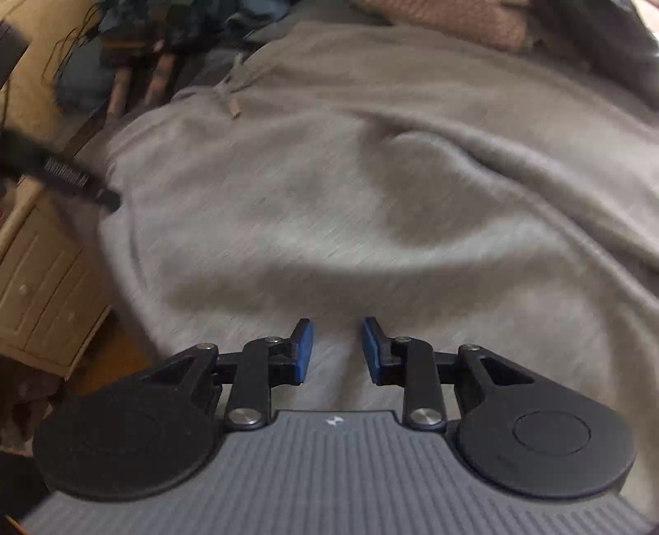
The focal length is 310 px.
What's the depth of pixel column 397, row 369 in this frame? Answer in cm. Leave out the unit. 9.4
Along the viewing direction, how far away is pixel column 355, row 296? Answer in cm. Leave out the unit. 14.6
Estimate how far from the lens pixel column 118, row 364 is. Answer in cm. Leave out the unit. 73.3
